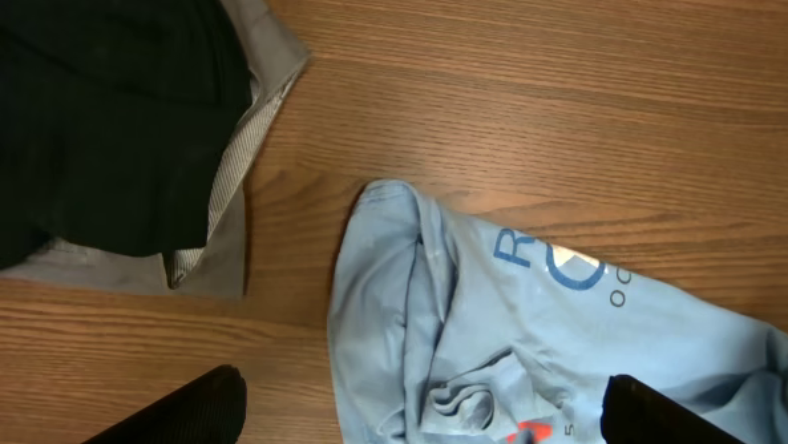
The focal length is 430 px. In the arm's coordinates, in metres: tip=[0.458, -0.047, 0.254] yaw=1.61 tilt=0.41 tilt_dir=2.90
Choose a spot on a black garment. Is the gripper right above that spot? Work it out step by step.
Black garment: at (125, 84)
Going straight down, the gripper lands at: (386, 258)
Gap right in the image ≈ -0.133 m
Gap up in the image ≈ 0.100 m
Image right, in the arm's axes = (cos(yaw), sin(yaw)) = (cos(1.61), sin(1.61)) = (-0.039, 0.999)
Image up, in the arm's axes = (-sin(yaw), cos(yaw)) = (-0.999, -0.039)
Move = gap right * image right + gap up * image up = -0.133 * (-0.039, 0.999) + 0.100 * (-0.999, -0.039) = (-0.095, -0.137) m
Target = tip + move = (0.458, -0.047) + (-0.095, -0.137) = (0.363, -0.184) m
Length of the move = sqrt((-0.095)^2 + (-0.137)^2) = 0.167 m
Lined up (within 0.02 m)? 0.167 >= 0.02, so no
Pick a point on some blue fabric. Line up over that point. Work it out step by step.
Blue fabric: at (488, 325)
Going straight down, the gripper lands at: (386, 258)
Gap right in the image ≈ 0.078 m
Gap up in the image ≈ -0.049 m
Image right, in the arm's axes = (cos(yaw), sin(yaw)) = (cos(1.61), sin(1.61)) = (-0.039, 0.999)
Image up, in the arm's axes = (-sin(yaw), cos(yaw)) = (-0.999, -0.039)
Move = gap right * image right + gap up * image up = 0.078 * (-0.039, 0.999) + (-0.049) * (-0.999, -0.039) = (0.046, 0.080) m
Target = tip + move = (0.458, -0.047) + (0.046, 0.080) = (0.504, 0.033) m
Length of the move = sqrt(0.046^2 + 0.080^2) = 0.092 m
Lined up to begin with (within 0.02 m)? 0.092 >= 0.02, so no
